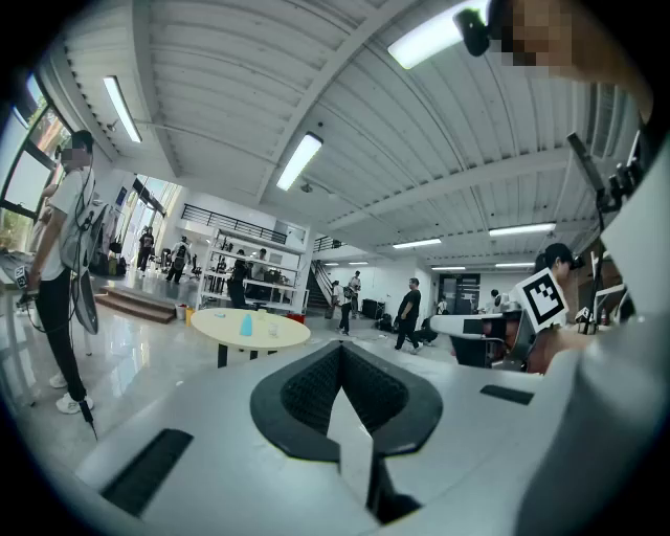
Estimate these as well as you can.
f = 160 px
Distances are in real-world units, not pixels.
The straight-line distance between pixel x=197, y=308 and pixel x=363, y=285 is 5.49 meters.
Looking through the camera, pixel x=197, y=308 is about 2.12 meters away.
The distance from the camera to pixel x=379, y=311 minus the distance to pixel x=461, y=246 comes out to 1.86 meters.
